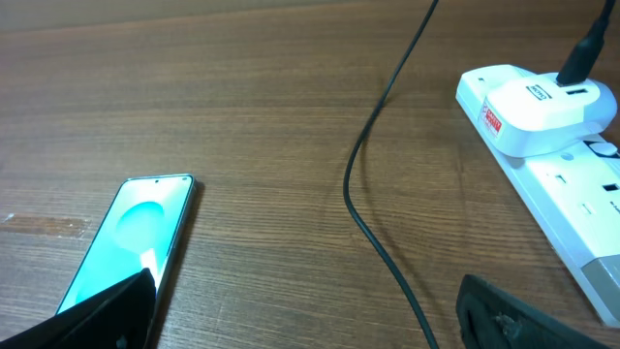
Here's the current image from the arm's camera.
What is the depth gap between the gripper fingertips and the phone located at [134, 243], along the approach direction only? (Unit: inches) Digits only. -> 4
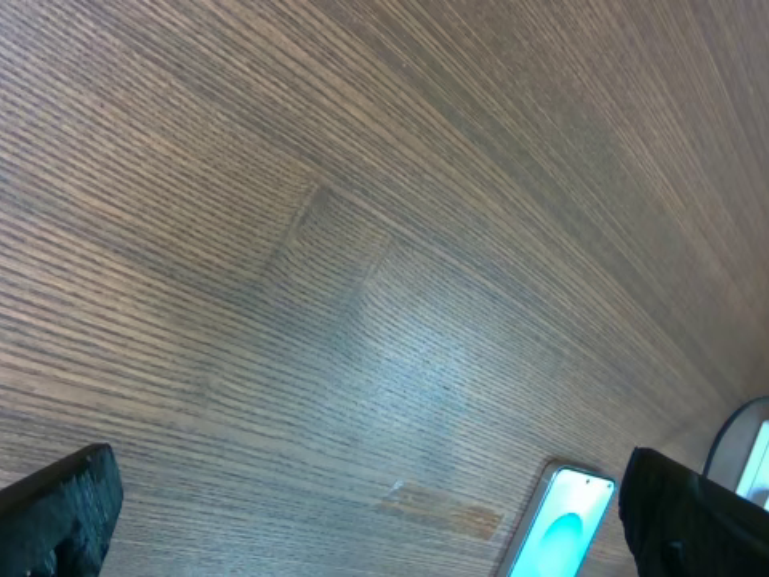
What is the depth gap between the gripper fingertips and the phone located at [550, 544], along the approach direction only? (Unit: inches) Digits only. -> 5
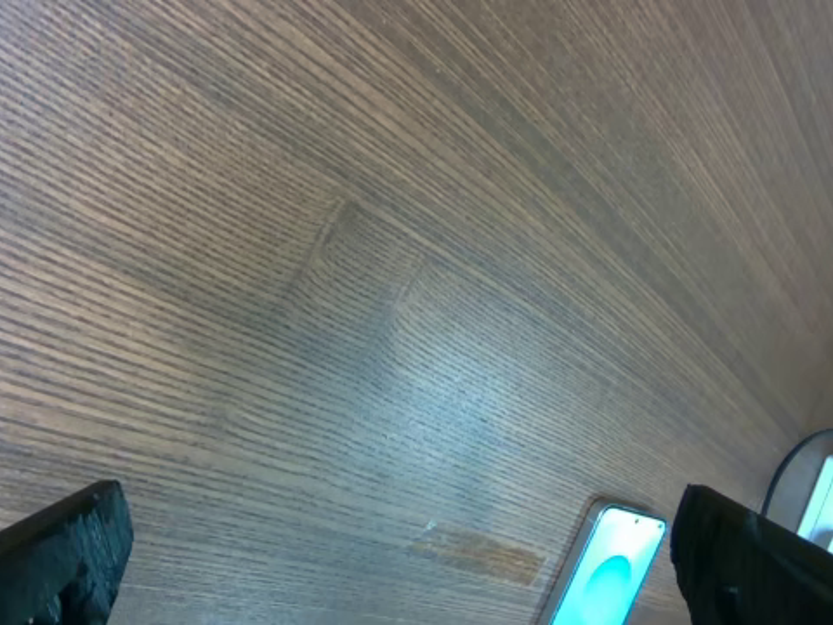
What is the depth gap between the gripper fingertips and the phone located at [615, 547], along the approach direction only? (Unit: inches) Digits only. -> 6
